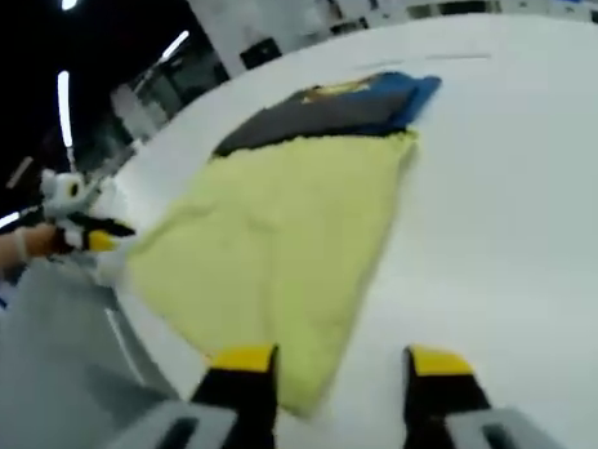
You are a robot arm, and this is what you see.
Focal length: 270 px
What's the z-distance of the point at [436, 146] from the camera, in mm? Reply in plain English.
Looks like 209 millimetres.

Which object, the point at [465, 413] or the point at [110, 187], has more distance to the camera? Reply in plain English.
That's the point at [110, 187].

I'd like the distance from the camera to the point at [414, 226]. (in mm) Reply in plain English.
Somewhere near 166 millimetres.

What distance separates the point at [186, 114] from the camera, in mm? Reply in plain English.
The depth is 1357 millimetres.

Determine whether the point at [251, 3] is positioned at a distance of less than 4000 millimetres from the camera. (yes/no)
Yes

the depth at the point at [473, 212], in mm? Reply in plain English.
148 millimetres, roughly.

